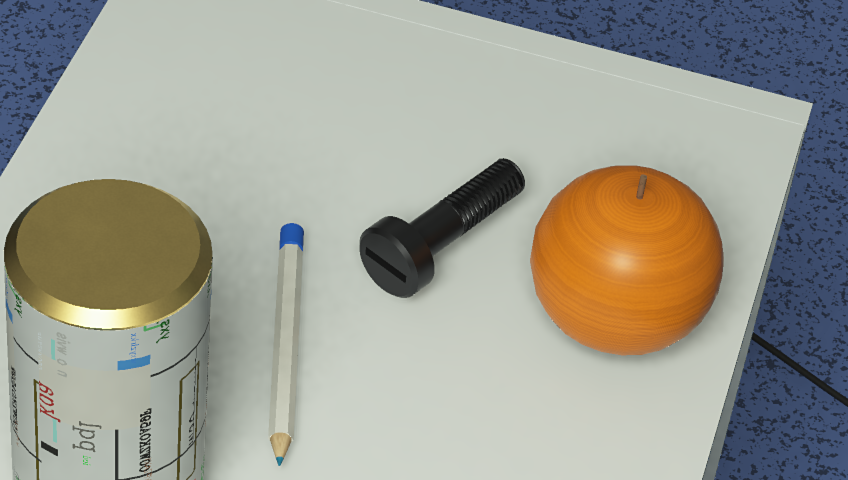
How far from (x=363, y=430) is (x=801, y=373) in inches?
20.47

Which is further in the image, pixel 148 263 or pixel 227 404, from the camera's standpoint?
pixel 227 404

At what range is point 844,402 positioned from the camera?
1402 mm

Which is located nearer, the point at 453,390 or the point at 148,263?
the point at 148,263

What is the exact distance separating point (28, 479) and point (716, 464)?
447 millimetres

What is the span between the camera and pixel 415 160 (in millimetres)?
1047

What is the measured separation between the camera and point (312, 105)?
1064 millimetres

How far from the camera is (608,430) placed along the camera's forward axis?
957mm

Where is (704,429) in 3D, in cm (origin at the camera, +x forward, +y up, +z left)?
(96.1, -6.9, -10.3)

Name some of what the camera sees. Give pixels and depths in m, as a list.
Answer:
- pencil [286, 340]: 0.962 m
- can [108, 334]: 0.814 m

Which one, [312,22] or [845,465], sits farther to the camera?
[845,465]

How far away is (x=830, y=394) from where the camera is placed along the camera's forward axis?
1406 millimetres

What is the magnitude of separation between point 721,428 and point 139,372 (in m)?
0.454

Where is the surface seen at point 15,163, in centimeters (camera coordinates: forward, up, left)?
(102.6, 3.0, 16.0)

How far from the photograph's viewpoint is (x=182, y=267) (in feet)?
2.714

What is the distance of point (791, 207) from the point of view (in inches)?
59.35

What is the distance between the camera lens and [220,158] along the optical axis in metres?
1.038

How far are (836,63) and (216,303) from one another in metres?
0.710
